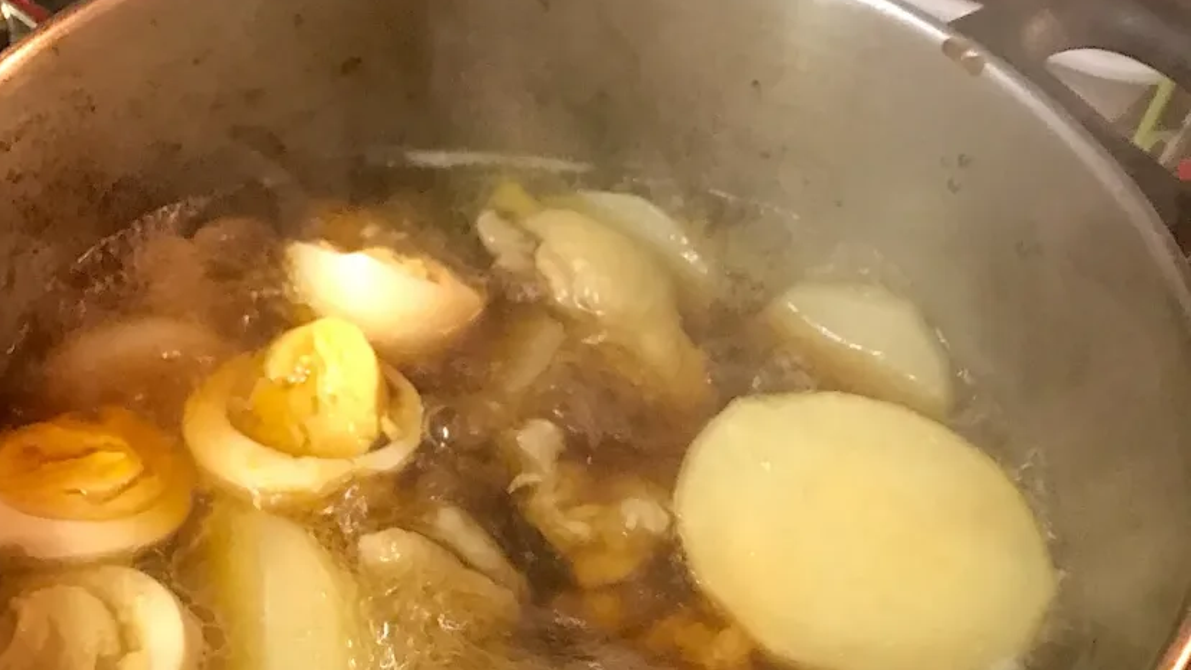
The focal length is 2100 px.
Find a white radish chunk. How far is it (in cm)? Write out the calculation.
Location: (860, 541)
Edge pixels: (682, 466), (1042, 618)
Apparent span = √((1042 − 682)² + (618 − 466)²) = 391 px
Real span ≈ 7.0 cm
Depth = focal length × real span / apparent span = 2100 × 7.0 / 391 = 37.6 cm
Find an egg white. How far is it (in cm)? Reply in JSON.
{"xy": [53, 531], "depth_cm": 35.9}
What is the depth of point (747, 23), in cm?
40.7
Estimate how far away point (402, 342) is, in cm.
40.7
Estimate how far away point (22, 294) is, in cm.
40.5
